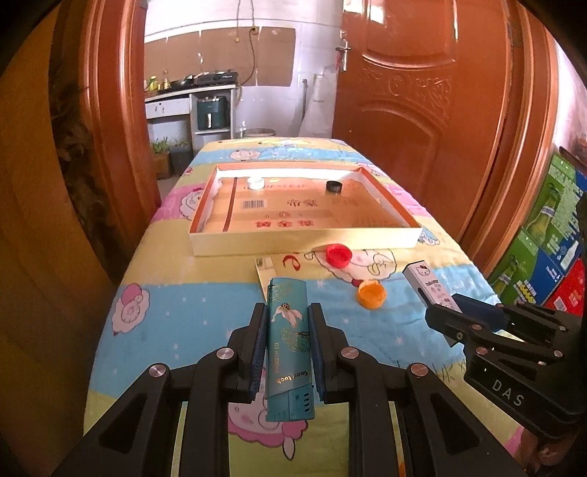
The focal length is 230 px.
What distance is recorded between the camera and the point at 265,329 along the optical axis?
10.6 centimetres

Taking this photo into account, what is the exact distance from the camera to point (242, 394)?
6.2 cm

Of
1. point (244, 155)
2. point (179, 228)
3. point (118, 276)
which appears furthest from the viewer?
point (244, 155)

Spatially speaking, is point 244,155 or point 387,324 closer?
point 387,324

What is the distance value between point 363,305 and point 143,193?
1.145 feet

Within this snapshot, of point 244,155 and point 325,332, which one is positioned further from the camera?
point 244,155

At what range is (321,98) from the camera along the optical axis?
1.38 metres

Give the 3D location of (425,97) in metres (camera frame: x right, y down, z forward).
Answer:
(0.457, -0.519, 0.528)

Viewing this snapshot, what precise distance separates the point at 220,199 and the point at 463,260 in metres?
0.41

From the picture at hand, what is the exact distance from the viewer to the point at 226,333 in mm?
184

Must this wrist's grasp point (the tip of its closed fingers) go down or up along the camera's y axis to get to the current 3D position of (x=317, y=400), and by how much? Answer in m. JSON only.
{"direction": "down", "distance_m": 0.079}

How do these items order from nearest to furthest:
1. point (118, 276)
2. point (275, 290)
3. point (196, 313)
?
point (275, 290) < point (196, 313) < point (118, 276)

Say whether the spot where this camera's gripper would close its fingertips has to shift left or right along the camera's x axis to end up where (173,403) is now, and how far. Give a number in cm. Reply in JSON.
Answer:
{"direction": "left", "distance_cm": 3.9}

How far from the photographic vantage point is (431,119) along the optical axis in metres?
0.55

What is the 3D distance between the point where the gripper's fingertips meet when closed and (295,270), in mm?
116

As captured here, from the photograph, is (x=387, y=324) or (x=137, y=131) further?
(x=137, y=131)

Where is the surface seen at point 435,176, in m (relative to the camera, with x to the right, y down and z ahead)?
(0.490, -0.252, 0.617)

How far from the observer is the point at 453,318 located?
0.12 m

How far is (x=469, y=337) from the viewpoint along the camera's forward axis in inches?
3.77

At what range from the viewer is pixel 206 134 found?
1644mm

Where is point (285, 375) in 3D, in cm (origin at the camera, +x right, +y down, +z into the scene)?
(-0.2, 5.8, 9.5)

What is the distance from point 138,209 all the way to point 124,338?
0.21 m

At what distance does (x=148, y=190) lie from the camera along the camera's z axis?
30.9cm

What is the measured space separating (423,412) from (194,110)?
196.4 centimetres

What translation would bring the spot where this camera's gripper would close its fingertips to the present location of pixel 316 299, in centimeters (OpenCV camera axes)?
(2.7, 1.3, 8.9)

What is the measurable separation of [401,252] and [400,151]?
0.65 meters

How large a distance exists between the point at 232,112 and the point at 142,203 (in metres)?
1.62
